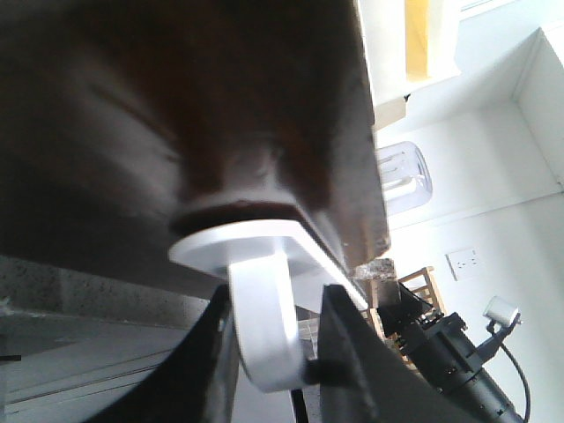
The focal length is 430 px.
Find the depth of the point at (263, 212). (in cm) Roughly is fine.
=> 10 centimeters
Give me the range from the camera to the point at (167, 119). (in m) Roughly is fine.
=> 0.07 meters
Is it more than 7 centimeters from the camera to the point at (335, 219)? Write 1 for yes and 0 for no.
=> 1
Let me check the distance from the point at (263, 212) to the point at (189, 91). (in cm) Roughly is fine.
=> 4 centimeters
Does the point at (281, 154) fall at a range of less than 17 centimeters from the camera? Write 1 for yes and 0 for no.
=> 1
